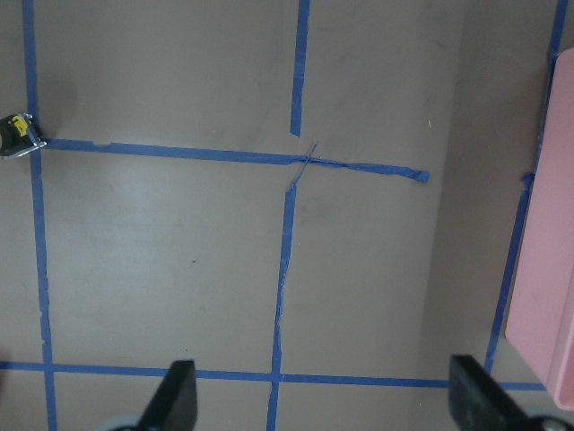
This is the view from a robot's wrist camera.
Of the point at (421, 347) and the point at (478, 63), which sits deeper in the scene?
point at (421, 347)
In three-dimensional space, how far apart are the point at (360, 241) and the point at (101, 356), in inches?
11.8
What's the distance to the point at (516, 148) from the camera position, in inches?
16.1
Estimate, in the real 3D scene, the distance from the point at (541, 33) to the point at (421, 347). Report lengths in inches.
13.1
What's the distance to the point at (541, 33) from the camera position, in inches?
15.1
